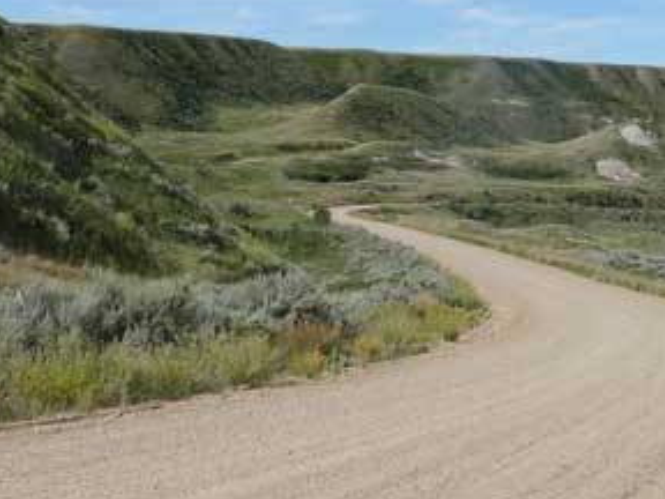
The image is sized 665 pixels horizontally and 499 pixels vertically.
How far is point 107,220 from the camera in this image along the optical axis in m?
24.5

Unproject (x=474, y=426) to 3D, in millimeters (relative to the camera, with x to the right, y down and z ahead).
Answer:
(1383, 1718, 9711)

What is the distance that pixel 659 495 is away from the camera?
24.5 feet

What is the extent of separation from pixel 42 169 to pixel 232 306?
10254mm

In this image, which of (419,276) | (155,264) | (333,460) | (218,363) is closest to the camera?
(333,460)

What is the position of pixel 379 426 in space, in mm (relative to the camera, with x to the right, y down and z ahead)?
(461, 1684, 9644)

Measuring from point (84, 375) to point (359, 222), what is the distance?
4994cm

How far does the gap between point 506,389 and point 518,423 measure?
2.24 metres

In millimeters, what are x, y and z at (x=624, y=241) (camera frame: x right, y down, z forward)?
(19584, -582, 66003)

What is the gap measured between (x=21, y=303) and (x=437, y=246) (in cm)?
3501

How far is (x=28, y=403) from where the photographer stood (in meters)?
9.86

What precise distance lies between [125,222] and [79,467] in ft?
58.4

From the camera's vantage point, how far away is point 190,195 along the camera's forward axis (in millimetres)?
34125

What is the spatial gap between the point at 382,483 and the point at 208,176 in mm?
70509

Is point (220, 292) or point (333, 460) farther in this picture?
point (220, 292)

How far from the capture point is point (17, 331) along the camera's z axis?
1197 centimetres

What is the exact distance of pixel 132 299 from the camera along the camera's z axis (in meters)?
14.1

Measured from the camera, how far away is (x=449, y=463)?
26.8 ft

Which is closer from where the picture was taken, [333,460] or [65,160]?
[333,460]

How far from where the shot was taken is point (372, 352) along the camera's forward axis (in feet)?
48.9

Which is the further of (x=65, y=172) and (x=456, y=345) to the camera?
(x=65, y=172)

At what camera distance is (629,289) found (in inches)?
1198

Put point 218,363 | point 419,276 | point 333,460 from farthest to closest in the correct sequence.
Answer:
point 419,276, point 218,363, point 333,460
